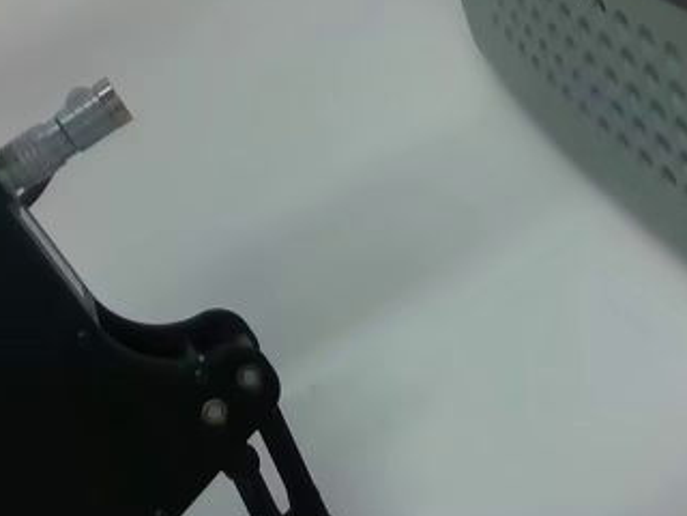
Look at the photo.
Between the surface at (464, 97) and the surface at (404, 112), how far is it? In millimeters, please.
22 mm
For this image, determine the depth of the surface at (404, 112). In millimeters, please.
458 mm
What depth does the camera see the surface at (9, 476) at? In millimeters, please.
225 mm
